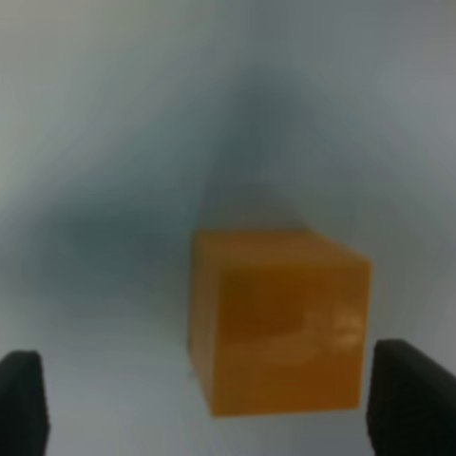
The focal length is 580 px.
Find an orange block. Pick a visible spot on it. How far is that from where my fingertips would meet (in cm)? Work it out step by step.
Where the fingertips would meet: pixel (193, 372), depth ≈ 12.0 cm
Orange block: pixel (279, 298), depth ≈ 14.3 cm
Ahead = object depth - fingertip depth = 14.3 - 12.0 = 2.3 cm
Right of the fingertips ≈ 2.2 cm
Down from the fingertips ≈ -1.3 cm
Straight-line distance = sqrt(ahead^2 + right^2 + down^2) = sqrt(2.3^2 + 2.2^2 + (-1.3)^2) = 3.4 cm
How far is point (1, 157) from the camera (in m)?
0.17
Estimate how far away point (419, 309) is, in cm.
19.6
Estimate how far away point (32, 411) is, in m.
0.11
